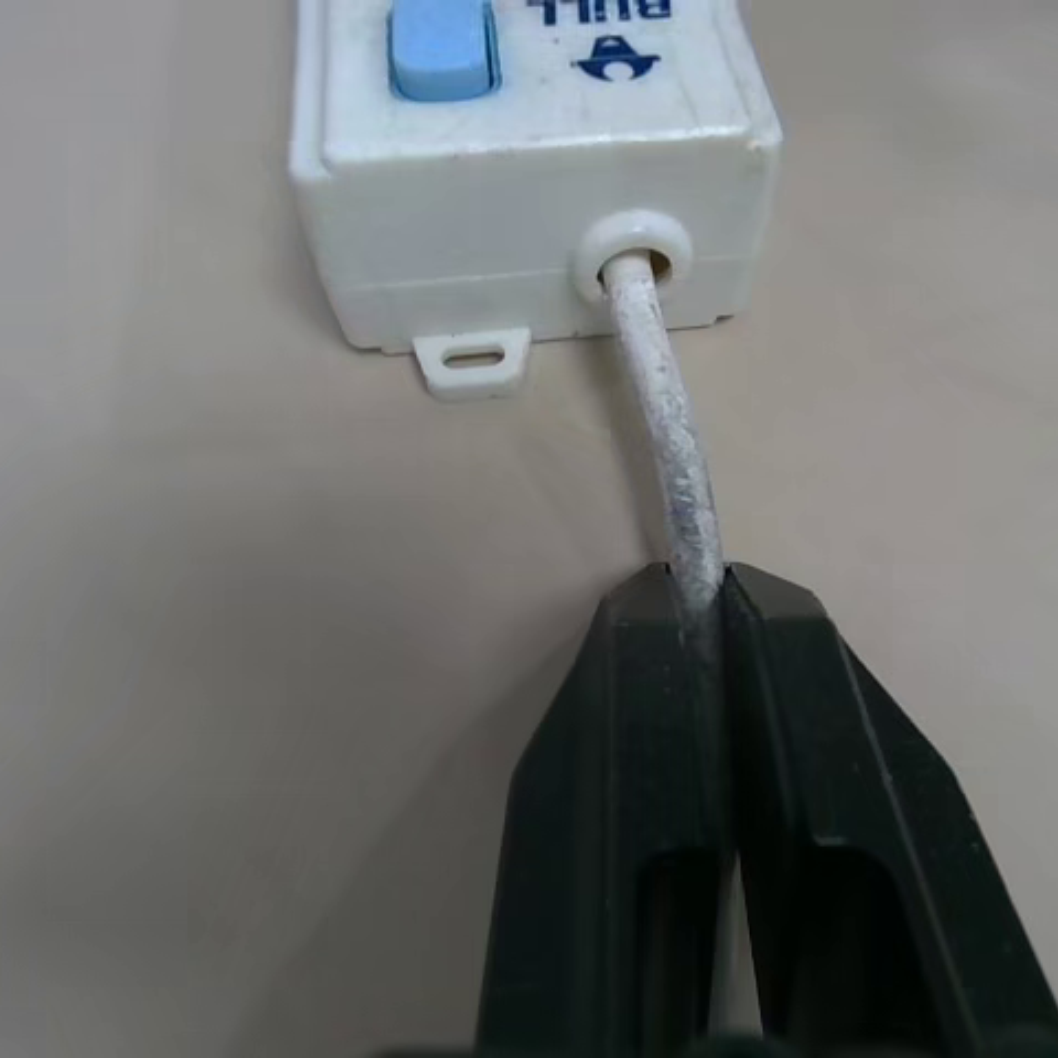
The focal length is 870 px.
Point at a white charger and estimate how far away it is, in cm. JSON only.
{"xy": [490, 148], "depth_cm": 10.0}
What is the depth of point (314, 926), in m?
0.088
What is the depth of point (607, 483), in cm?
11.6
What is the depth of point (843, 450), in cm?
11.9
